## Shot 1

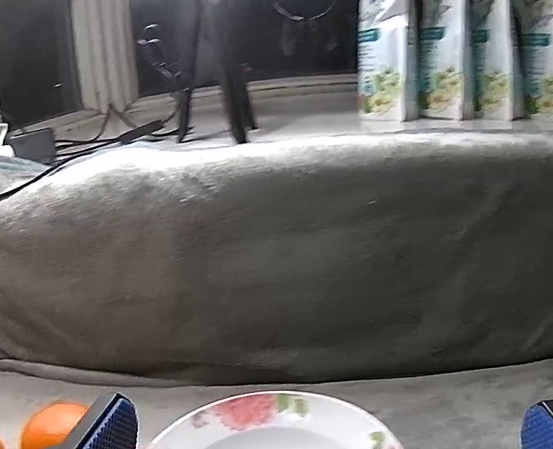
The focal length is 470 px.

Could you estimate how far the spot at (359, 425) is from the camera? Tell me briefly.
About 29.3 cm from the camera.
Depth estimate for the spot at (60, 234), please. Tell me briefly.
Looks like 36.7 cm.
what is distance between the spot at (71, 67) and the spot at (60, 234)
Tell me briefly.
Straight line: 84.7 cm.
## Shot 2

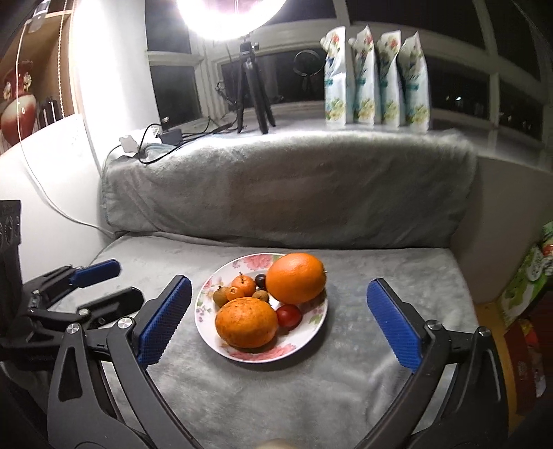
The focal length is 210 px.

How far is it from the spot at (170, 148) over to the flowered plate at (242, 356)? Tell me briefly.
39.7 cm or so.
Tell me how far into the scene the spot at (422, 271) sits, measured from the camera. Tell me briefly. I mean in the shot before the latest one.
34.9 cm from the camera.
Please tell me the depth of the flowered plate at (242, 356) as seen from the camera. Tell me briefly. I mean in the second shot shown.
It's roughly 20.2 cm from the lens.
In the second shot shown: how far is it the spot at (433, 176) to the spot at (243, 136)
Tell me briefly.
Straight line: 32.9 cm.
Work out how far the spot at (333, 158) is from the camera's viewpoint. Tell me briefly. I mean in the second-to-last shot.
It's 33.5 cm away.
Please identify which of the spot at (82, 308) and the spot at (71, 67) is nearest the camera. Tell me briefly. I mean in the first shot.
Looks like the spot at (82, 308).
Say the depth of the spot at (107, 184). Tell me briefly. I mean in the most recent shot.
44.1 cm or so.
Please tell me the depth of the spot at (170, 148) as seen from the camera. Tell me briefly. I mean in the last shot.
Estimated at 38.6 cm.
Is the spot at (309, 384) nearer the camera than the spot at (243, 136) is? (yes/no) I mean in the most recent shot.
yes
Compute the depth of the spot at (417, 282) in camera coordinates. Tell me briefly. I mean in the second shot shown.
The depth is 26.8 cm.
